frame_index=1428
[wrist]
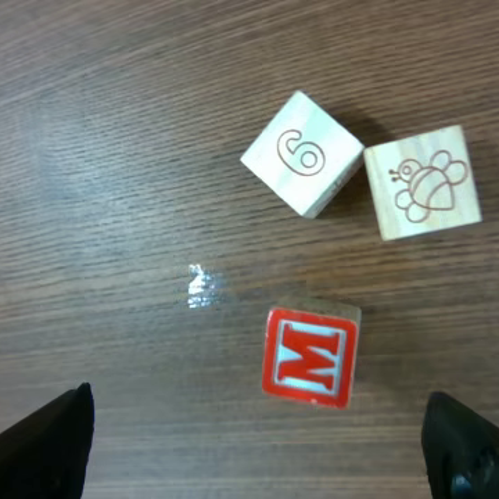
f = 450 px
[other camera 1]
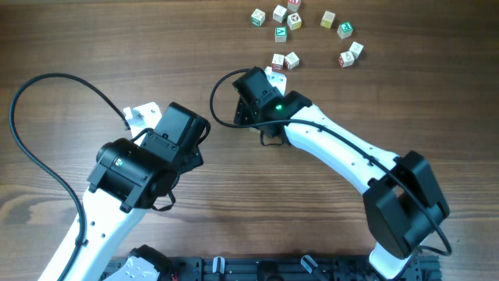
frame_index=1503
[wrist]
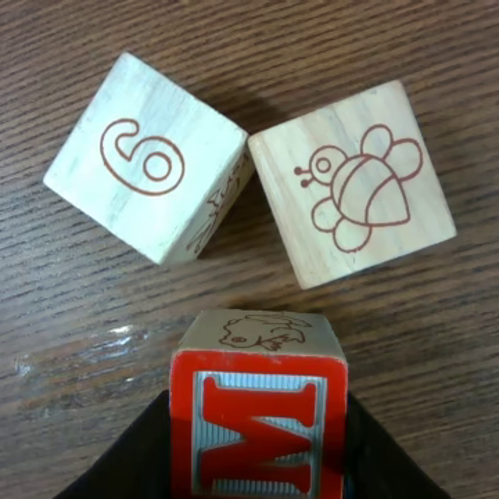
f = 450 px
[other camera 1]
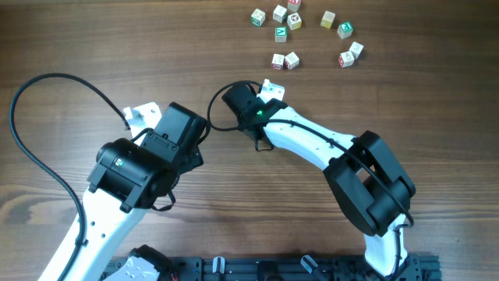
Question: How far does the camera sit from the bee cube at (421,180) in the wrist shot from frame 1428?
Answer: Roughly 13.8 cm

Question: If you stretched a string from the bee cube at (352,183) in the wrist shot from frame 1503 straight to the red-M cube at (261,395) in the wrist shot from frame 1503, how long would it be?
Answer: Roughly 4.1 cm

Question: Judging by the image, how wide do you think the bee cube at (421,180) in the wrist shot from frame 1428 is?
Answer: Roughly 3.0 cm

